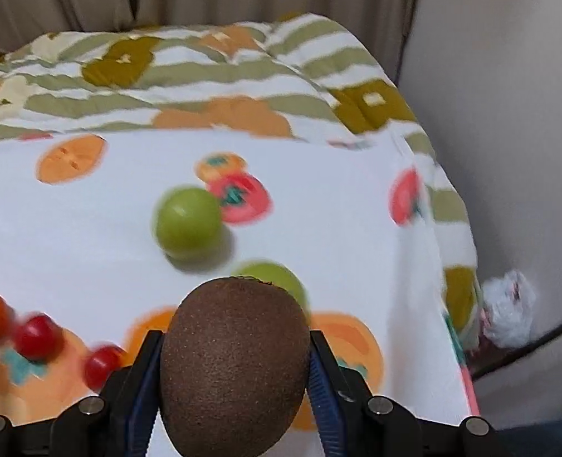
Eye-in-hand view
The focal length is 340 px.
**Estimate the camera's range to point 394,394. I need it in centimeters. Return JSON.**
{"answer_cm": 19.1}

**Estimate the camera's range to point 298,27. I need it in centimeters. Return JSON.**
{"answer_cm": 93.8}

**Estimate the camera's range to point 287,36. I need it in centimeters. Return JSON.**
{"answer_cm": 95.9}

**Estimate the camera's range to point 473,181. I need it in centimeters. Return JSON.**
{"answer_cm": 81.5}

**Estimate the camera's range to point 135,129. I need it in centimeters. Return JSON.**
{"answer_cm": 63.8}

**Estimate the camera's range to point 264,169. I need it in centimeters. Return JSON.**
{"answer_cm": 32.7}

